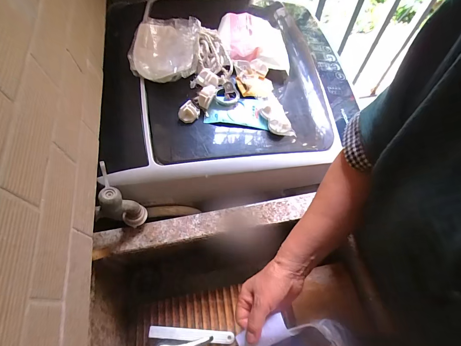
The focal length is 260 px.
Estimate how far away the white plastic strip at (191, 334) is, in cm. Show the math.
Edge pixels: (148, 331), (235, 338)
Real size ≈ 16.6 cm
Size in pixels = sqrt((235 - 148)^2 + (338 - 331)^2) = 87 px
Depth = focal length * real size / size in pixels = 260 * 16.6 / 87 = 49.6 cm
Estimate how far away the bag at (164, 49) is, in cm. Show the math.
Edge pixels: (128, 53), (198, 53)
Real size ≈ 12.7 cm
Size in pixels = 198 - 128 = 70 px
Depth = focal length * real size / size in pixels = 260 * 12.7 / 70 = 47.2 cm
